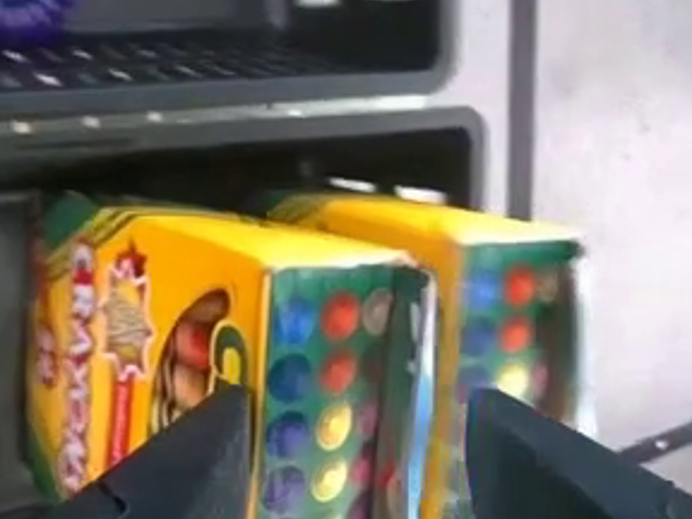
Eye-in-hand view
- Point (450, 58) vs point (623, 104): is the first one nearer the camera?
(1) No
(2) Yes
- (2)
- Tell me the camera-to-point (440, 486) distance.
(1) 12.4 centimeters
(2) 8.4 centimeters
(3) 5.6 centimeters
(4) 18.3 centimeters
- (1)
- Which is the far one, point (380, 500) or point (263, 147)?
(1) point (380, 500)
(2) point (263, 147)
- (2)
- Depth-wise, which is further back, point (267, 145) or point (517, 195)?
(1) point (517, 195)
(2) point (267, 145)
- (1)
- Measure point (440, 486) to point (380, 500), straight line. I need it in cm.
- 1.4 centimeters
